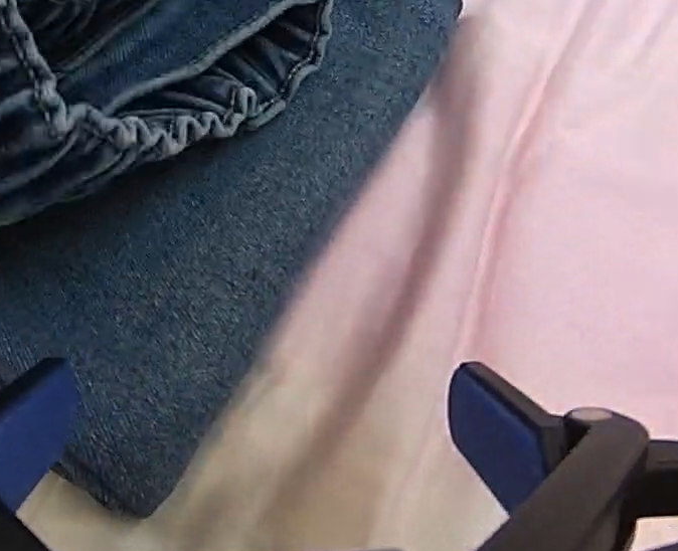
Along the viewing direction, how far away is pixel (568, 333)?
around 21.1 cm
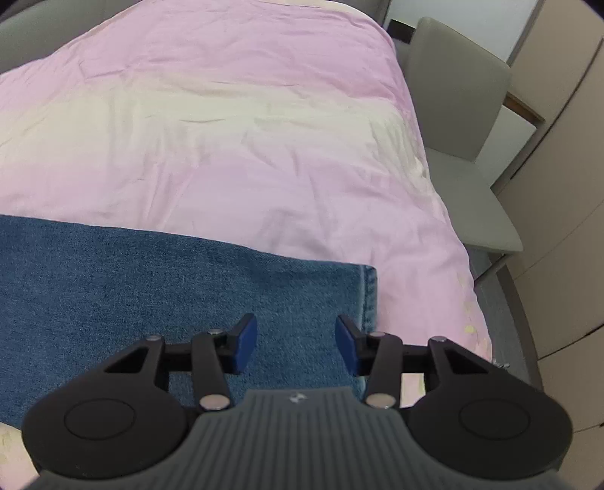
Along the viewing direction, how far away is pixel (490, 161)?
around 106.2 cm
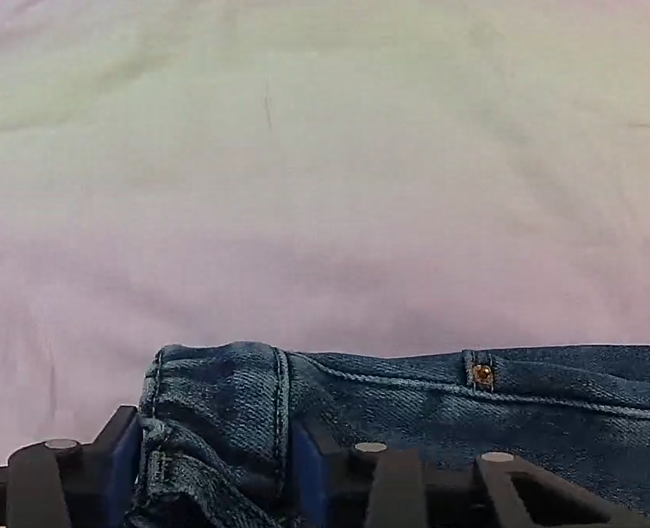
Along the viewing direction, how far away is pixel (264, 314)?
around 23.7 cm
